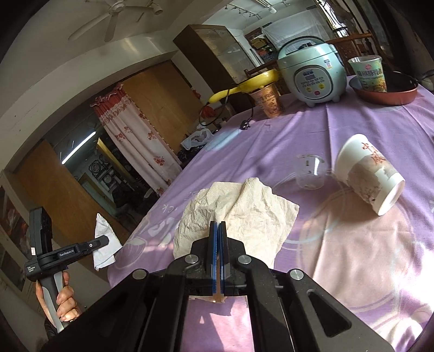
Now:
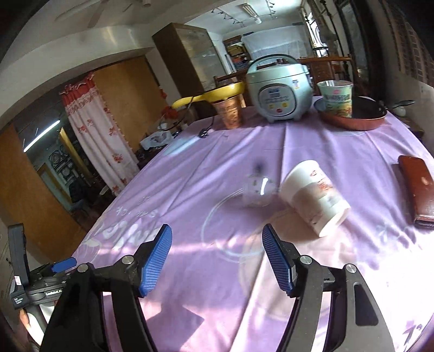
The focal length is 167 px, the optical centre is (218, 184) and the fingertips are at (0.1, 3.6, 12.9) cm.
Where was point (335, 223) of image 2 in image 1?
[392, 200]
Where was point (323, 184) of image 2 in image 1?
[377, 157]
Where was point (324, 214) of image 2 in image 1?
[382, 188]
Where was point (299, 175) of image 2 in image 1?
[352, 149]
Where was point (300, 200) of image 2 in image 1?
[356, 176]
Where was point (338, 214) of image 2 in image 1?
[395, 187]
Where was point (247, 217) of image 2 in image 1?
[302, 201]
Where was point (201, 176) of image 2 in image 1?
[249, 166]
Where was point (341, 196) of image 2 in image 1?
[394, 168]
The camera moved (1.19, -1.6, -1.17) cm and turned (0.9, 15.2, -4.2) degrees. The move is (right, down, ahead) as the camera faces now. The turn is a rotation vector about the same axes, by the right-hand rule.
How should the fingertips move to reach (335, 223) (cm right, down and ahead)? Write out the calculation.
In image 1: (392, 200)
Lens distortion: too large to triangulate
Depth by eye ≈ 15.9 cm
Right of the camera ≈ 14.0 cm
Down from the camera ≈ 4.7 cm
Offset = (right, down, depth) − fingertips = (14.0, 4.7, 15.9) − (0.1, 3.6, 12.9) = (13.9, 1.1, 3.0) cm
Between the fingers? no
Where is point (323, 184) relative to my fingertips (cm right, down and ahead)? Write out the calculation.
In image 1: (377, 157)
Lens distortion: too large to triangulate
Depth by eye ≈ 16.6 cm
Right of the camera ≈ 12.2 cm
Down from the camera ≈ 0.1 cm
Offset = (right, down, depth) − fingertips = (12.2, 0.1, 16.6) − (0.1, 3.6, 12.9) = (12.1, -3.5, 3.7) cm
Between the fingers? no
